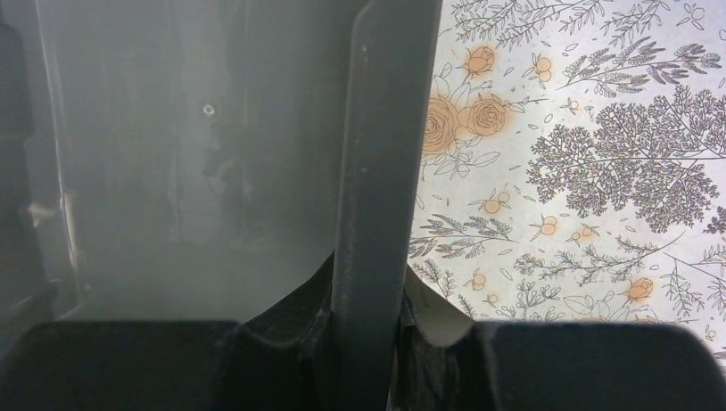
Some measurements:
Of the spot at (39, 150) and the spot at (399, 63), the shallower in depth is the spot at (399, 63).
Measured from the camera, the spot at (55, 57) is 25.8 centimetres away.
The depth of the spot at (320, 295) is 9.9 centimetres.
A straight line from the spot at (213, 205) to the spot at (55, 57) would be 14.1 centimetres long.
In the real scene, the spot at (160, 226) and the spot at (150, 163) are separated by 4.7 centimetres, point to point.
